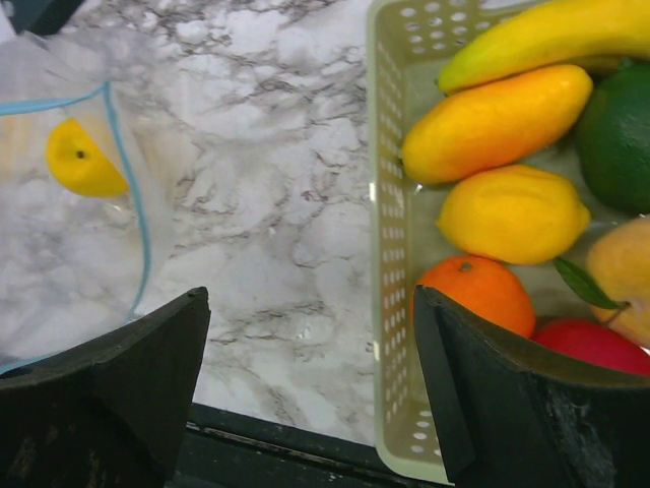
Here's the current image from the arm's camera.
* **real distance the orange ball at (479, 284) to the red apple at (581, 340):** 2.5 in.
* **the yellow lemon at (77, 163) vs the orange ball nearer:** The orange ball.
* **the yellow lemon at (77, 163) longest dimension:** 2.8 in.
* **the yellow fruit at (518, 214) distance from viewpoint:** 9.2 in.
